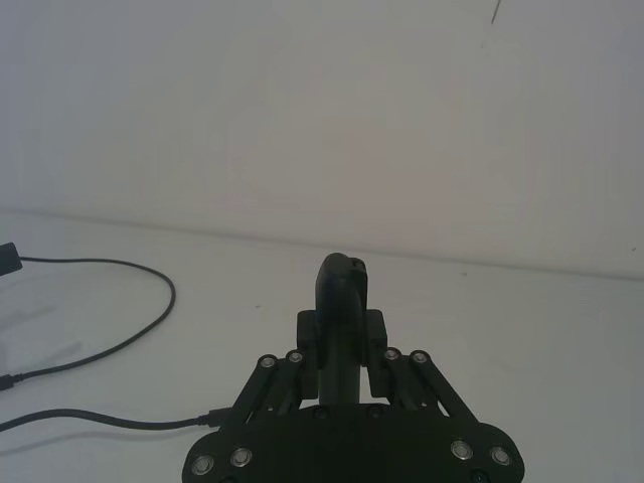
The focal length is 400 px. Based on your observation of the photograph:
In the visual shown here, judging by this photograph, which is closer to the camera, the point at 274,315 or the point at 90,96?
the point at 274,315

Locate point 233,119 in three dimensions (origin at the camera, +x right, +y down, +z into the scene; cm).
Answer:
(-11.7, -16.7, 54.0)

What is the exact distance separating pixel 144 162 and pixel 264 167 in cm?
19.2

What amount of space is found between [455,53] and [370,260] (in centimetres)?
27.3

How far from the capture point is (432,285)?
495 mm

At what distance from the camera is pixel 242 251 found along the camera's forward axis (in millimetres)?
566

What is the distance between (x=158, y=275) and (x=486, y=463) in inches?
19.07

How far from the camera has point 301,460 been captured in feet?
0.327

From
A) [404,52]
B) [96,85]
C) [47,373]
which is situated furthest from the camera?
[96,85]

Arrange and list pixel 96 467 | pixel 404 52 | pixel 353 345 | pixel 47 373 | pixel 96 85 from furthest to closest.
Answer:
1. pixel 96 85
2. pixel 404 52
3. pixel 47 373
4. pixel 96 467
5. pixel 353 345

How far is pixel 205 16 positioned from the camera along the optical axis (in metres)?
0.489

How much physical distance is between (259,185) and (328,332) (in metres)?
0.446

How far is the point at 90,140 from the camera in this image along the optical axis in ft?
1.982

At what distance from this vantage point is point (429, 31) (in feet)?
1.454

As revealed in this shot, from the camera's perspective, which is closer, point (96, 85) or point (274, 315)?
point (274, 315)

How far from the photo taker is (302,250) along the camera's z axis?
1.875 ft

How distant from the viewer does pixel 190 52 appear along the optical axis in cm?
51.2

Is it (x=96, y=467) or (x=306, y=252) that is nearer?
(x=96, y=467)

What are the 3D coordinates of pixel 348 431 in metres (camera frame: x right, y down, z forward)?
(0.008, 0.052, 0.109)

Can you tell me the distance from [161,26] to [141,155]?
0.185 m

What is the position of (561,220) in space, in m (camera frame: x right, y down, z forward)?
(0.308, -0.027, 0.500)

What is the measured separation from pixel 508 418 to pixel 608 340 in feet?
0.553

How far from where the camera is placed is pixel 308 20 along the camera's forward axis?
0.465 meters
